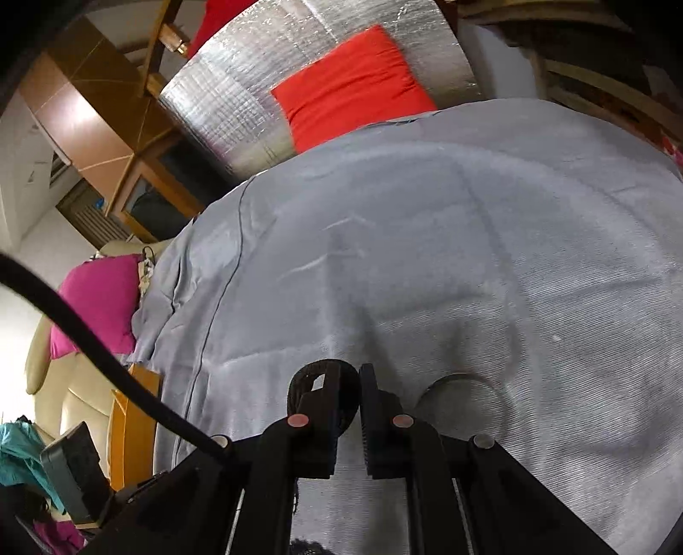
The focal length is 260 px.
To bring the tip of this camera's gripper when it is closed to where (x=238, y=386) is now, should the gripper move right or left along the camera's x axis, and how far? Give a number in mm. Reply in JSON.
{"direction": "left", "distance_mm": 124}

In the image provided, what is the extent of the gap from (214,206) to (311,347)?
58.8 centimetres

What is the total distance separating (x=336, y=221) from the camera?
1.155 feet

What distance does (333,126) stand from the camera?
0.57 metres

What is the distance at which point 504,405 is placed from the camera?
0.13 m

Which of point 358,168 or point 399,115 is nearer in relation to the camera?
point 358,168

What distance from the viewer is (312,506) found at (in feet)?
0.49

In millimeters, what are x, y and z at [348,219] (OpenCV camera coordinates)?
(5, -107, 337)

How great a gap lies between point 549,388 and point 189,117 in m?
1.17

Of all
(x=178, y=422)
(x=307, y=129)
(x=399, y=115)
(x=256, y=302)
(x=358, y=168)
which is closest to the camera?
(x=178, y=422)

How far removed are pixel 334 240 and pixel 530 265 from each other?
229 millimetres

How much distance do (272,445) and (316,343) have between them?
17.0cm

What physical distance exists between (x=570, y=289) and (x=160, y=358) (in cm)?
65.5

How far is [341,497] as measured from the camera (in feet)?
0.48

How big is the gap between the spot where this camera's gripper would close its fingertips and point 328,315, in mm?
126

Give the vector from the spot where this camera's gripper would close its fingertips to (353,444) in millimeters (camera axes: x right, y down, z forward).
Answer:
(5, 66, 37)

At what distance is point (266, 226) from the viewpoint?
510 millimetres

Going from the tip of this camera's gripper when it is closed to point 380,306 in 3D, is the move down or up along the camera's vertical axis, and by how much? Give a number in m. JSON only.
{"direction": "up", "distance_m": 0.031}

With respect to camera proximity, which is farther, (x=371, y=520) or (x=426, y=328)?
(x=426, y=328)

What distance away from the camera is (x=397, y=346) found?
0.19m

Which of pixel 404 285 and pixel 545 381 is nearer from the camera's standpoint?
pixel 545 381

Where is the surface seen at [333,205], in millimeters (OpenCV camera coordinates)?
(-19, -148, 391)

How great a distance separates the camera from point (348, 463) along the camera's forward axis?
0.16 metres

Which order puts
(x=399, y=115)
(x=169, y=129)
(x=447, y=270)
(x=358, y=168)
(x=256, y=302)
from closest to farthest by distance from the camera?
(x=447, y=270)
(x=256, y=302)
(x=358, y=168)
(x=399, y=115)
(x=169, y=129)

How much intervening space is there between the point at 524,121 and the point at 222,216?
0.66 m

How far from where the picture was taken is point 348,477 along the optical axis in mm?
153

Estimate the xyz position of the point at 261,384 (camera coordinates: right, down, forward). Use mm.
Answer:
(-87, 87, 254)
